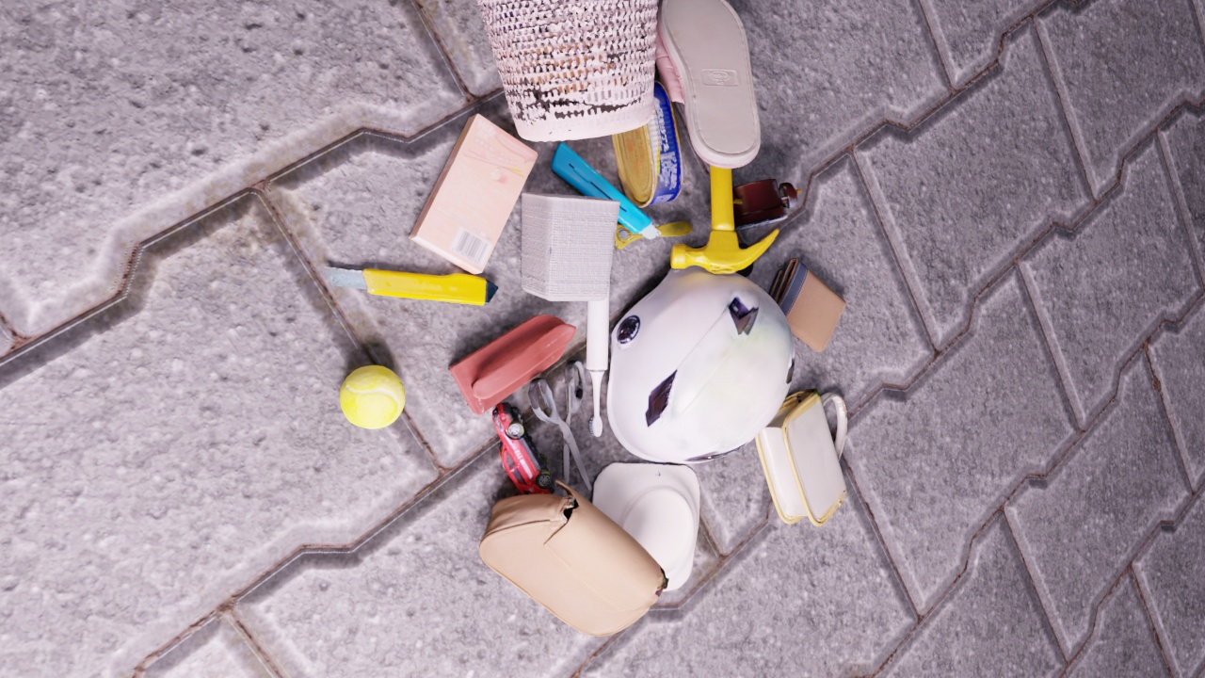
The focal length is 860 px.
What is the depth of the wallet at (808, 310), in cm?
120.0
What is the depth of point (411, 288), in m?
0.922
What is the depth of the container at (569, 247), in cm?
97.4
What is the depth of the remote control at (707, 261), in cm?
112.5
